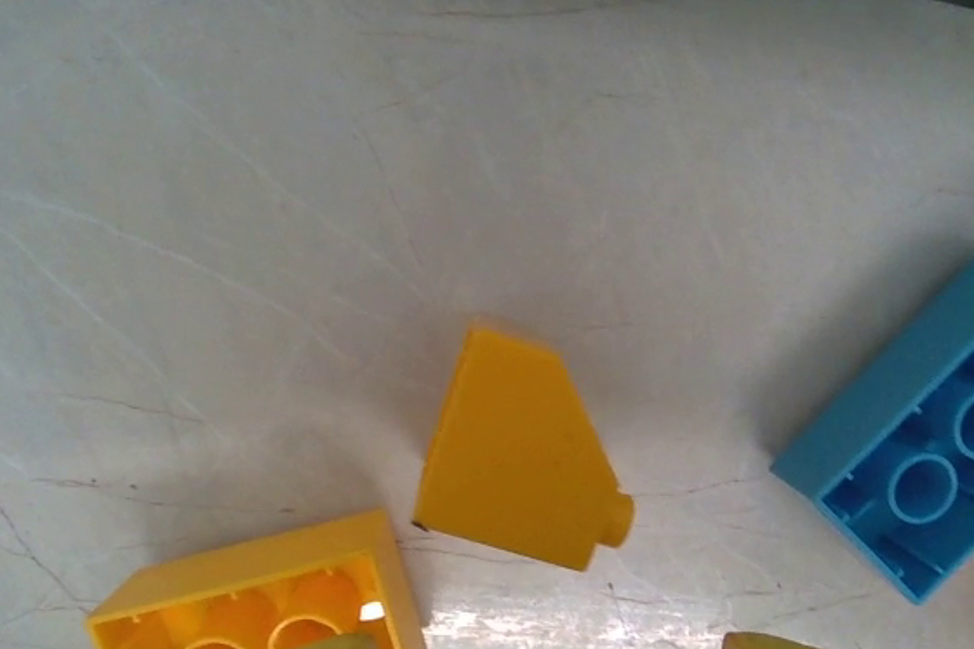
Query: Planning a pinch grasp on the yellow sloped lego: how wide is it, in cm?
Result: about 2.8 cm
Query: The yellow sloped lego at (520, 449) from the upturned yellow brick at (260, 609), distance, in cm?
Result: about 5.4 cm
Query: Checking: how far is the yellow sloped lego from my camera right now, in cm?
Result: about 10.2 cm
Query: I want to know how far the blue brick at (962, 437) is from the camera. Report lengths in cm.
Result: about 12.4 cm
